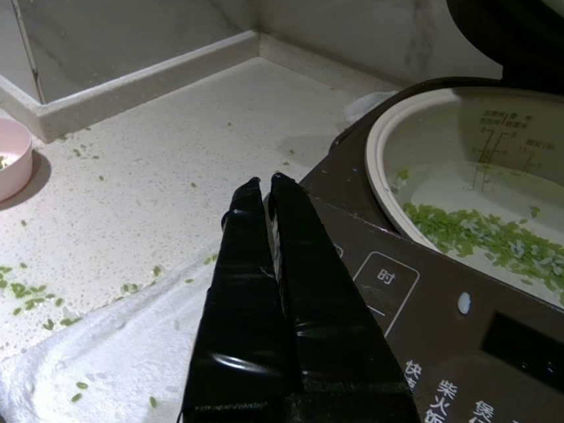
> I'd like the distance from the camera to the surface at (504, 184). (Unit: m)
0.381m.
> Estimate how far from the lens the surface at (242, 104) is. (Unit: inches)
24.6in.
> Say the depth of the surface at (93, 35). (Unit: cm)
50.4cm.
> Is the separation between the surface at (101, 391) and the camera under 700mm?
Yep.
